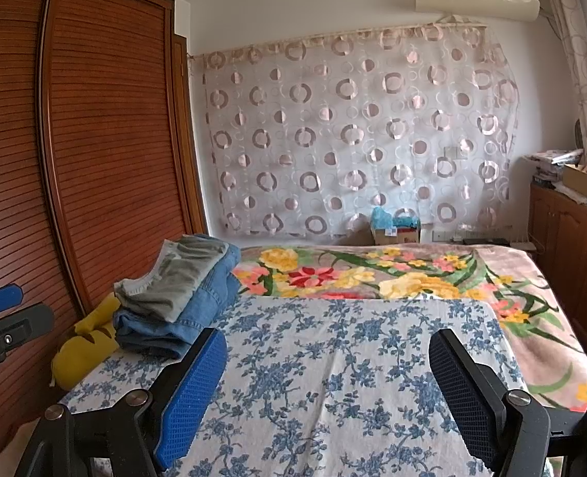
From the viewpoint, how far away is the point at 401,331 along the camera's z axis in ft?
1.60

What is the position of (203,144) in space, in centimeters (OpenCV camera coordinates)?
(-71.6, -74.0, 242.3)

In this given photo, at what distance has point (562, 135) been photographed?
1571 mm

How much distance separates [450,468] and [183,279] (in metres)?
0.49

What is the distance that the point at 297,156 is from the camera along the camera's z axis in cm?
222.2

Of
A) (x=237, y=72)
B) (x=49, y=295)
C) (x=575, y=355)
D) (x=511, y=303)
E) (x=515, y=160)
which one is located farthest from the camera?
(x=237, y=72)

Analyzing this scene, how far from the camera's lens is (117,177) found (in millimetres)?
1070

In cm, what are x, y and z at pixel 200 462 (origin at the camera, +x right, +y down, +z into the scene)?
(-11.1, 24.6, 29.1)

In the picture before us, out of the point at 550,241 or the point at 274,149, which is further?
the point at 274,149

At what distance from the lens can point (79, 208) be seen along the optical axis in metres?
0.90

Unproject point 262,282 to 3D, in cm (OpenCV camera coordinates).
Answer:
(-12.1, 17.3, 126.3)

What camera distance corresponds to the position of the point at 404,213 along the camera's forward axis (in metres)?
2.11

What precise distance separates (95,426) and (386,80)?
2.22 meters

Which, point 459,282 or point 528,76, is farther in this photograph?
point 528,76

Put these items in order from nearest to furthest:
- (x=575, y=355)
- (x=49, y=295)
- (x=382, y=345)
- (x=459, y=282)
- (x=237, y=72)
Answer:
(x=382, y=345)
(x=575, y=355)
(x=49, y=295)
(x=459, y=282)
(x=237, y=72)

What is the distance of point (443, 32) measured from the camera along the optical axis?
1652mm

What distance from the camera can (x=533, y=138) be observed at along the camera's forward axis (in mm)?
1665

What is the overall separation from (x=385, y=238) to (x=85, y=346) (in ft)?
5.64

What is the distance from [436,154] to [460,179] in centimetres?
22.8

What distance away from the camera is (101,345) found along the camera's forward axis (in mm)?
671

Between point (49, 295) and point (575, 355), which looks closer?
point (575, 355)

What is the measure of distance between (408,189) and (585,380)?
1710 millimetres

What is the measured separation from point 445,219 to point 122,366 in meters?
2.06
